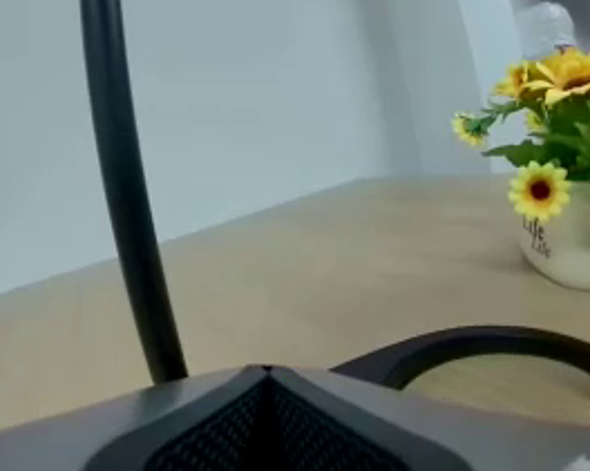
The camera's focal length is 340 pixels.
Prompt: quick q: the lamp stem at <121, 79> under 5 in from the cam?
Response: yes

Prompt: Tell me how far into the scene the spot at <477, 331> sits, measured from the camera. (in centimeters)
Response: Roughly 18.3 cm.

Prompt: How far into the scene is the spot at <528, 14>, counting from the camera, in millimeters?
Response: Maybe 1253 mm.

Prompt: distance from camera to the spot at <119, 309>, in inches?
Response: Looks like 13.1 in.

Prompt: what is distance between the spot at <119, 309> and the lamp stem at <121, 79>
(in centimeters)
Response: Around 32.0 cm.

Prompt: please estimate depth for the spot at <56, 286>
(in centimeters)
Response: I'd estimate 43.8 cm.

